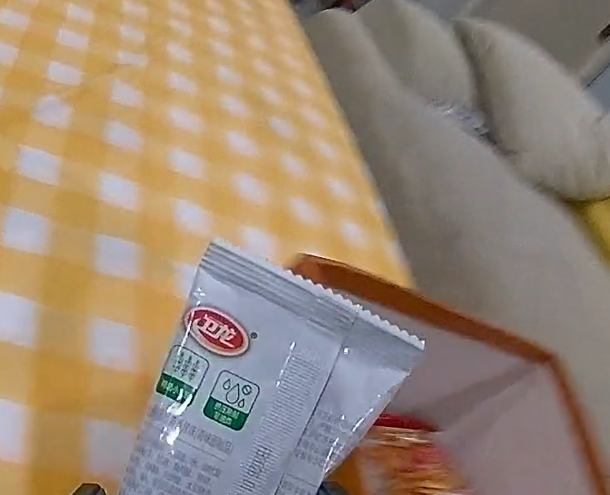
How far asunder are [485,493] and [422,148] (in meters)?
0.645

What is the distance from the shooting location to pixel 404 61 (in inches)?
44.58

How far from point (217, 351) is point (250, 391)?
0.036ft

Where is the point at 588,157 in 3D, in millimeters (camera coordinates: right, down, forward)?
(576, -197, 1158)

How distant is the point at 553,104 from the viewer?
46.54 inches

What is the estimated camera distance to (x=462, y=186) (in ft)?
2.959

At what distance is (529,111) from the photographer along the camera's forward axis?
3.749 ft

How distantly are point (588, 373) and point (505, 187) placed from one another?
365 millimetres

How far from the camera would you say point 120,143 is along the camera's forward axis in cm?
43.4

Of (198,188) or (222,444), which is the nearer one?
(222,444)

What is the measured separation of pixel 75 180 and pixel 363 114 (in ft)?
2.303

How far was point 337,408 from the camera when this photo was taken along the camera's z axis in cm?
13.0

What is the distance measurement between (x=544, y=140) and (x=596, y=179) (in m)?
0.151

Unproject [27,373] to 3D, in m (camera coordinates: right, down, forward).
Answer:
(-0.130, 0.057, 0.266)

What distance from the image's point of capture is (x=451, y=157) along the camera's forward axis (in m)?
0.950

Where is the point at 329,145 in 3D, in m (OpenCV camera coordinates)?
(0.027, -0.109, 0.659)

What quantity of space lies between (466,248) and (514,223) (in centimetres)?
16.7

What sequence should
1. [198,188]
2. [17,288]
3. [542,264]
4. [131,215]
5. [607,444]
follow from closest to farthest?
1. [17,288]
2. [131,215]
3. [198,188]
4. [607,444]
5. [542,264]

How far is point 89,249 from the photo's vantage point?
34.6 cm

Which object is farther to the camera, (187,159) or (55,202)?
(187,159)

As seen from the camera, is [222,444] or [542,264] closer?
[222,444]

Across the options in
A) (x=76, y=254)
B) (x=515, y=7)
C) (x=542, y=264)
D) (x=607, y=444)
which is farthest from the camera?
(x=515, y=7)

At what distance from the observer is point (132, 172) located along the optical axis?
418 mm
